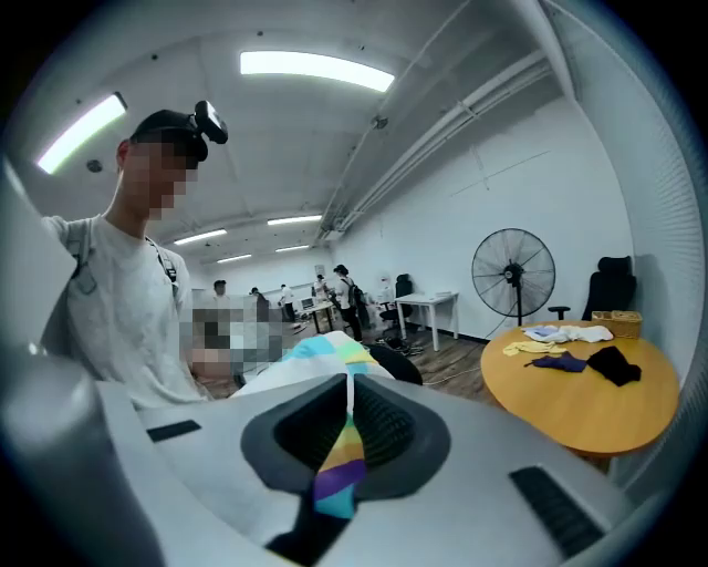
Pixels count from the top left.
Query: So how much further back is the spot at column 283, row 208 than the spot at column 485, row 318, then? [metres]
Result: around 2.16m
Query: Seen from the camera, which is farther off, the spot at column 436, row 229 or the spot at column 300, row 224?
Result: the spot at column 300, row 224
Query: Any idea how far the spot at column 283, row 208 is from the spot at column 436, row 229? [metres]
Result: around 3.79m
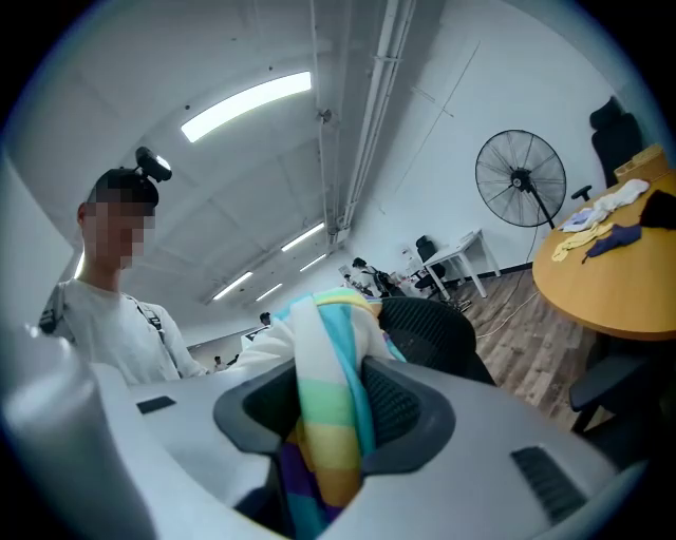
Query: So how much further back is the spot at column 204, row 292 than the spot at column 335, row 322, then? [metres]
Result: around 3.77m
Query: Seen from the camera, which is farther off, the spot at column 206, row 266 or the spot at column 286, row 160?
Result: the spot at column 206, row 266
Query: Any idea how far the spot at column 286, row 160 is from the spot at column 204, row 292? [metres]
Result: around 4.22m
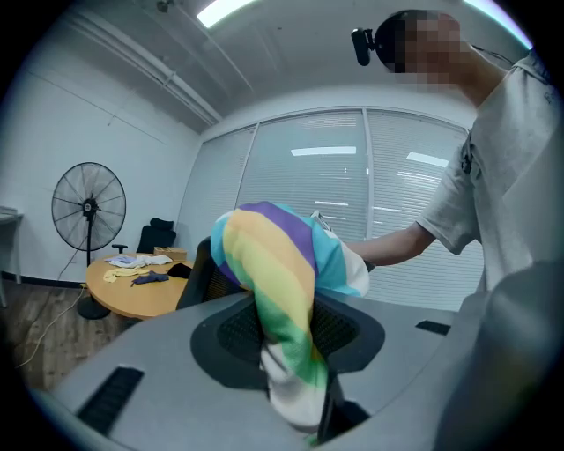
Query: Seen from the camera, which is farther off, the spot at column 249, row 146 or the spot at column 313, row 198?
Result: the spot at column 249, row 146
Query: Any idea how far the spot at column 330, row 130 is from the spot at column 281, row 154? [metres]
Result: around 0.47m
